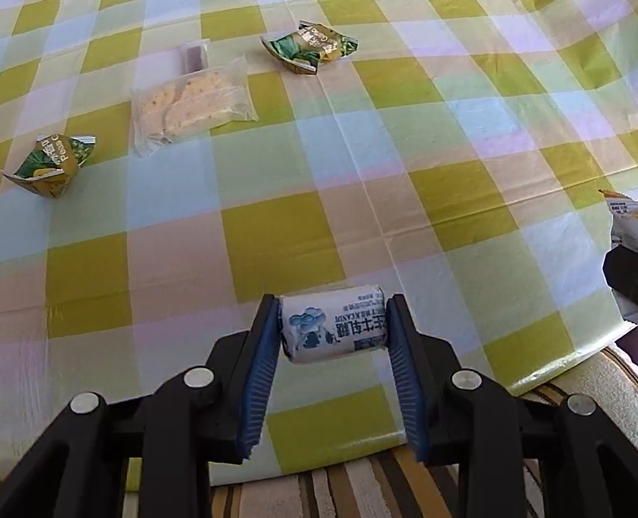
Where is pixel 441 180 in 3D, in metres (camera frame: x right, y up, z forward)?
(0.076, 0.048, 0.225)

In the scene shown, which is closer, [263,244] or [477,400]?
[477,400]

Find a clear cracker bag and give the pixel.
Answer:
[188,103]

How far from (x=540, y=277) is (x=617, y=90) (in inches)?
9.81

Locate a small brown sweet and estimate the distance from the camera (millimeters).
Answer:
(194, 55), 247 millimeters

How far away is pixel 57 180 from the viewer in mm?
186

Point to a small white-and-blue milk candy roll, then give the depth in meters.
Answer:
(329,325), 0.115 meters

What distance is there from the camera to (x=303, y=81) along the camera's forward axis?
0.836 ft

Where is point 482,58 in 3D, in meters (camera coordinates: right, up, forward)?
(0.145, 0.174, 0.283)

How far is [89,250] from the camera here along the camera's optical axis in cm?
19.4

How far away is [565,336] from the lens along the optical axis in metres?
0.19

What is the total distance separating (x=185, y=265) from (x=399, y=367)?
0.13 meters

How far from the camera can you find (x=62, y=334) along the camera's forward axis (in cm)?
17.3

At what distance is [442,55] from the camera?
280 millimetres

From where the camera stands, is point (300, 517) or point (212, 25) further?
point (212, 25)

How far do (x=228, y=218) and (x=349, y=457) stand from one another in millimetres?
138

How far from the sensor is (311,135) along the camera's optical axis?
0.23 metres

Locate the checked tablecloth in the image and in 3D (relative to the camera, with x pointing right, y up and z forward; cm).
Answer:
(457,46), at (12.4, 18.6, 28.7)

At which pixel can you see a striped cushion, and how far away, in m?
(333,514), 0.135 m

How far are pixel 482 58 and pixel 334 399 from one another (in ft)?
0.97

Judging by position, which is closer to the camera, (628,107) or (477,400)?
(477,400)

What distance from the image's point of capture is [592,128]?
0.849ft
